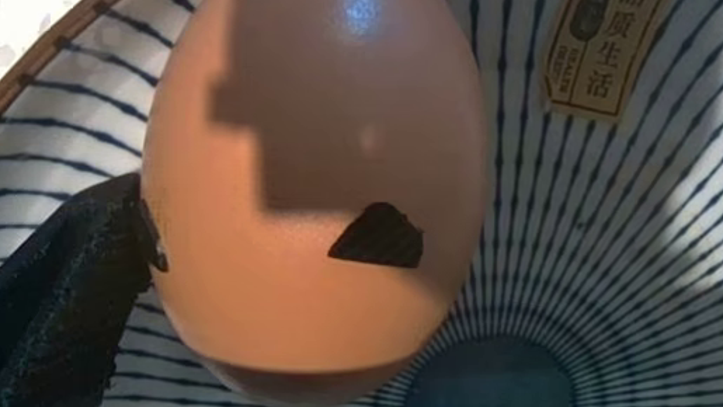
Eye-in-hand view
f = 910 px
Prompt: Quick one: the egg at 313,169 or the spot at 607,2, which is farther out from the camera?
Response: The spot at 607,2 lies farther out.

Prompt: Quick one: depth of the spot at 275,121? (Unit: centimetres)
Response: The camera is 9.6 cm from the spot at 275,121.

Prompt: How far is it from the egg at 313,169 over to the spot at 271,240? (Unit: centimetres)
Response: Straight line: 0.9 cm.

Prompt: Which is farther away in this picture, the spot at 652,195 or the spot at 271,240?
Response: The spot at 652,195, I'd say.

